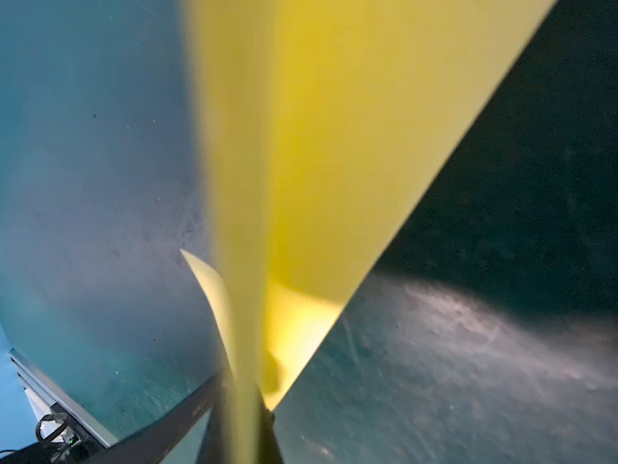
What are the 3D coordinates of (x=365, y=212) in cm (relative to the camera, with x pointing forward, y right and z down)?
(10.6, 1.4, -0.5)

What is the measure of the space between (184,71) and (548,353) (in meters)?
0.12

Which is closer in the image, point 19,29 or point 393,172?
point 393,172

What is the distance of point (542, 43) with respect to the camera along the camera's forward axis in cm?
7.6

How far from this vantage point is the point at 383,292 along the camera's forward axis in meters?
0.12

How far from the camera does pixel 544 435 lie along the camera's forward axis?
0.362 ft

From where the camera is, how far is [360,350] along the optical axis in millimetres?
130

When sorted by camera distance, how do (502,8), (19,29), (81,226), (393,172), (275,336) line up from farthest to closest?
(81,226) → (19,29) → (275,336) → (393,172) → (502,8)

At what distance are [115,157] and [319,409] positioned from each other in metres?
0.14

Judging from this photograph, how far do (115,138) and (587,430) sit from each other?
182 millimetres

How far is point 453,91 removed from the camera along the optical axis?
84 millimetres

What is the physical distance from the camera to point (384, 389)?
13.1 centimetres

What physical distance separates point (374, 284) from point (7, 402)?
770 millimetres

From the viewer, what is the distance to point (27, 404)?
0.61 m

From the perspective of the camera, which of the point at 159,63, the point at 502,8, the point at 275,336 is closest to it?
the point at 502,8

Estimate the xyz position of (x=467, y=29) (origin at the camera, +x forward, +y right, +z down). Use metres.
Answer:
(0.078, 0.030, -0.037)

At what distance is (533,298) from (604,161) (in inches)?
1.21

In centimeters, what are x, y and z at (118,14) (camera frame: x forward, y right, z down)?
(12.6, -7.4, -8.0)

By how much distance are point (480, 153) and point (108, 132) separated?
0.15 meters

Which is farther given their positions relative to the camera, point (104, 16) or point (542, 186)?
point (104, 16)

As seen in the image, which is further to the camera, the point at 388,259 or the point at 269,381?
the point at 269,381

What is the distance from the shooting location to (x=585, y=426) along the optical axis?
0.10m

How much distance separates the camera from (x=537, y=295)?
96mm
